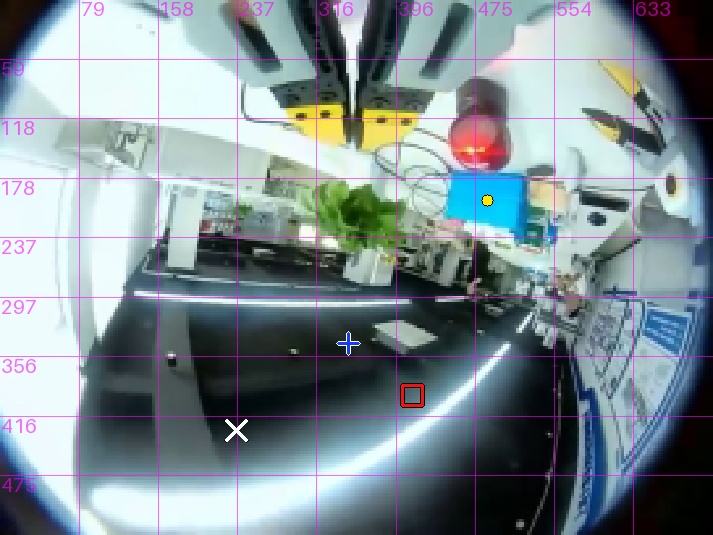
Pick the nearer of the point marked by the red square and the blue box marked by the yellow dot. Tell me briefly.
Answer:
The blue box marked by the yellow dot, by the look of it.
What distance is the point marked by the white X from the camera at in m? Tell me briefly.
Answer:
Estimated at 1.52 metres.
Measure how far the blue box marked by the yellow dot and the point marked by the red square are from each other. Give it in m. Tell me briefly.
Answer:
It's about 2.86 metres.
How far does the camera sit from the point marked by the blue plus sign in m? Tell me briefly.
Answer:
About 3.54 metres.
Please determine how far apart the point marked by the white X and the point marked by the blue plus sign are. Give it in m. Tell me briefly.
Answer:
Close to 2.27 metres.
